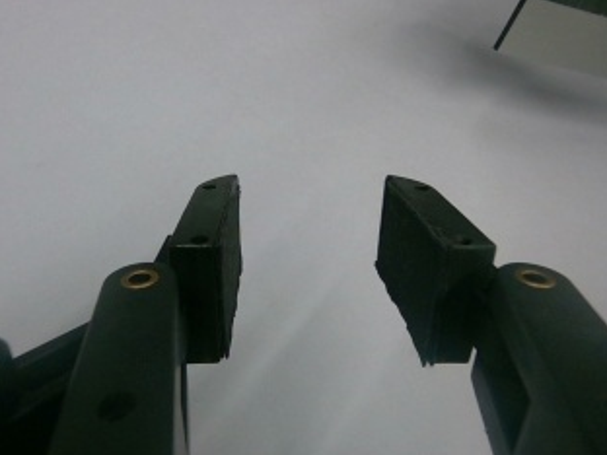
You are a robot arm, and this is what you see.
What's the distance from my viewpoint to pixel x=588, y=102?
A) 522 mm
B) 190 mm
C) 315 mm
C
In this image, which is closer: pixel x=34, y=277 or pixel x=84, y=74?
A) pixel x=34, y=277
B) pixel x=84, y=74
A
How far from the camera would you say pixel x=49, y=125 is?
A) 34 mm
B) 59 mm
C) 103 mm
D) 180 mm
D
